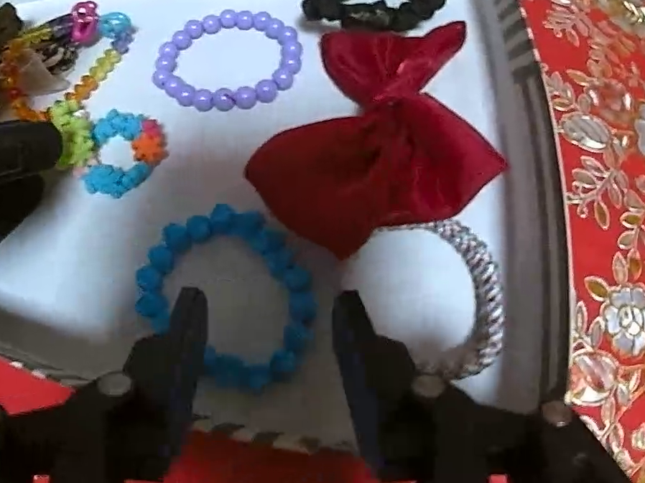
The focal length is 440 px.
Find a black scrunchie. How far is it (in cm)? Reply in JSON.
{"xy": [330, 4], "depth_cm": 18.3}
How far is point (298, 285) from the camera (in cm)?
14.0
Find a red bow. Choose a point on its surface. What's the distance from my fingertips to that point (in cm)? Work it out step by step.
Where the fingertips would meet: at (268, 310), depth ~ 12.9 cm
Red bow: at (398, 163), depth ~ 13.4 cm
Ahead = object depth - fingertip depth = 13.4 - 12.9 = 0.5 cm
Right of the fingertips ~ 4.1 cm
Down from the fingertips ~ -4.5 cm
Total distance = sqrt(ahead**2 + right**2 + down**2) = sqrt(0.5**2 + 4.1**2 + (-4.5)**2) = 6.1 cm
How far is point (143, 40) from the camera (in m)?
0.220
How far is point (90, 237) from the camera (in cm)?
16.9
